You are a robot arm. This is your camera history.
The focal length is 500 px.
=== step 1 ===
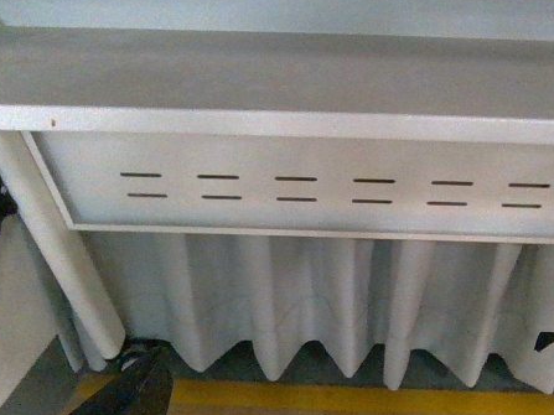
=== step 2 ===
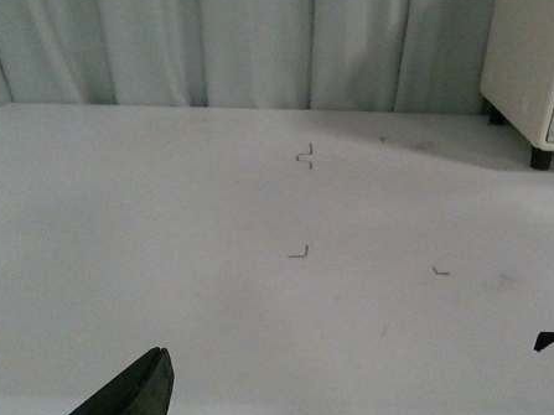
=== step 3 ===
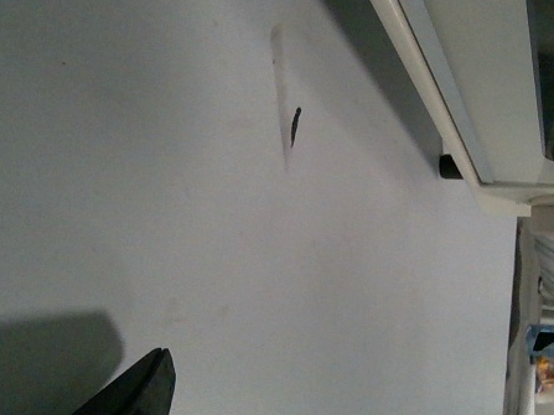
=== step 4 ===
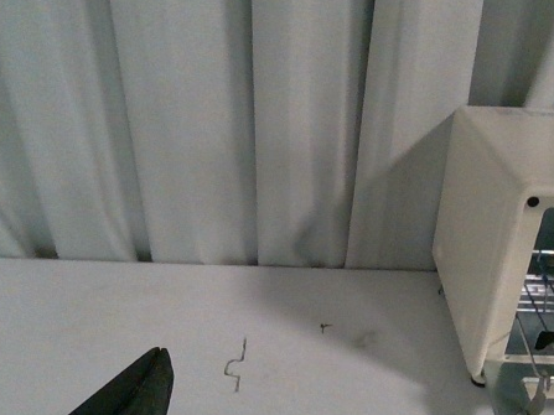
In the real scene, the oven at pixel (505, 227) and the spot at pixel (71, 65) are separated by 41.4 centimetres, point to point.
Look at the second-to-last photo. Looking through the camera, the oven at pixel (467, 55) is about 16.4 centimetres away.
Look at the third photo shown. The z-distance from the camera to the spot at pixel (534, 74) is 16.7 centimetres.
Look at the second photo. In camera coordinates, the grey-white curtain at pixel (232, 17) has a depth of 62.9 centimetres.
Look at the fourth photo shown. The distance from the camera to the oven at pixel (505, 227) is 33.1 centimetres.
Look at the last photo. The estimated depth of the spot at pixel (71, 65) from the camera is 49.4 centimetres.
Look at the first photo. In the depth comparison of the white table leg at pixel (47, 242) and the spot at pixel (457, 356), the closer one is the white table leg at pixel (47, 242).
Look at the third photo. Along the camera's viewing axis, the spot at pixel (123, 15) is 11.0 centimetres out.
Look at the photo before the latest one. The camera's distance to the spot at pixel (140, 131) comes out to 11.4 centimetres.
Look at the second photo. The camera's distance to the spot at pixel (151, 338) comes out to 29.8 centimetres.
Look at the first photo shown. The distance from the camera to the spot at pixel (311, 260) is 73.2 centimetres.
